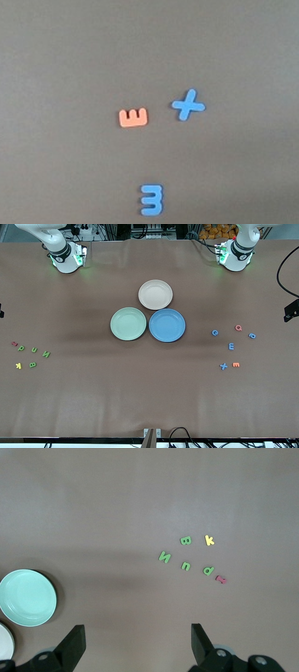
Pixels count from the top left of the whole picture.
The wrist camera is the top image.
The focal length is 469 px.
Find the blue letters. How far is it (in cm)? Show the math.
Pixel: (151, 199)
Edge pixels: (152, 184), (152, 215)
Size in pixels = 215 − 184 = 31 px
True size ≈ 3.8 cm
Distance from the camera = focal length × true size / size in pixels = 469 × 3.8 / 31 = 57.5 cm
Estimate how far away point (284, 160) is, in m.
0.566
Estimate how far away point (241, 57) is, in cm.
55.6
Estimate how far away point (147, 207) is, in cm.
57.0
